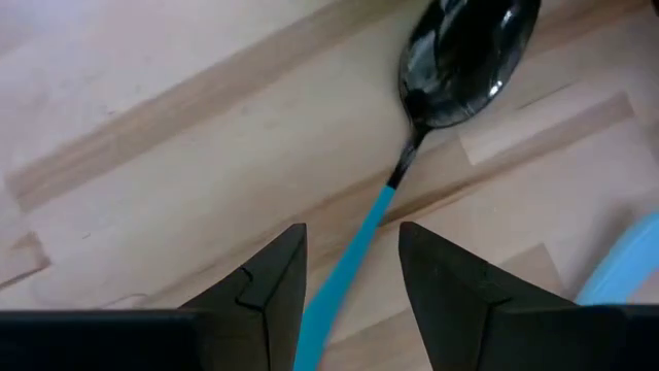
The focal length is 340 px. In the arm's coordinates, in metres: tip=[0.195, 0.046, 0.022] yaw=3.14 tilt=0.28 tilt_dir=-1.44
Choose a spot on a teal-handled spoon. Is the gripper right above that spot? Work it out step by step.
Teal-handled spoon: at (427, 123)
Going straight down, the gripper lands at: (353, 217)
Gap right in the image: about 0.031 m
Gap up in the image: about 0.043 m
Image right, in the arm's axes = (cos(yaw), sin(yaw)) = (cos(3.14), sin(3.14)) = (-1.000, 0.002)
Image up, in the arm's axes = (-sin(yaw), cos(yaw)) = (-0.002, -1.000)
Move = gap right * image right + gap up * image up = 0.031 * (-1.000, 0.002) + 0.043 * (-0.002, -1.000) = (-0.031, -0.043) m
Goal = tip + move = (0.195, 0.046) + (-0.031, -0.043) = (0.164, 0.003) m
Distance to move = sqrt((-0.031)^2 + (-0.043)^2) = 0.053 m
Lined up (within 0.02 m)? 0.053 >= 0.02, so no
